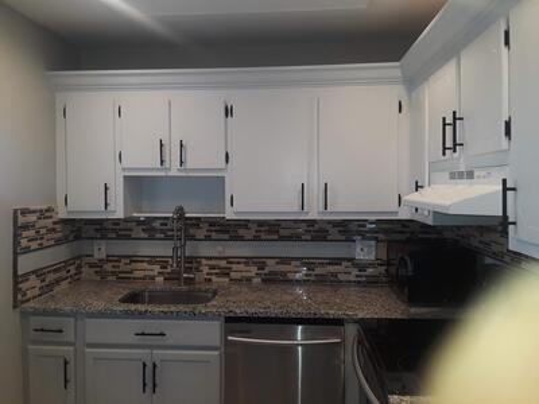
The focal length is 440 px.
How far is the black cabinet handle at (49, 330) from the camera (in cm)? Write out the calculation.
Edges: (32, 329), (63, 331)
True size ≈ 15.8 cm
Size in the image = √((63 - 32)² + (331 - 329)²) = 31 px
Distance = focal length · true size / size in the image = 440 · 15.8 / 31 = 224.3 cm
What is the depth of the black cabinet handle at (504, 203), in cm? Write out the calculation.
Edges: (506, 178), (505, 234)
True size ≈ 15.1 cm
Size in the image = √((506 - 505)² + (234 - 178)²) = 56 px
Distance = focal length · true size / size in the image = 440 · 15.1 / 56 = 118.6 cm
